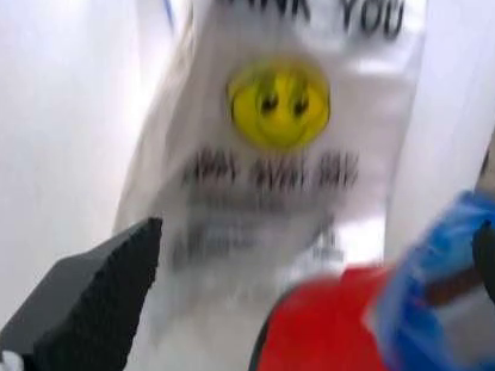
Query: Okay, and how long is the yellow smiley?
Result: Maybe 0.10 m.
Query: please estimate depth for the yellow smiley
Result: The yellow smiley sits about 0.38 m away.
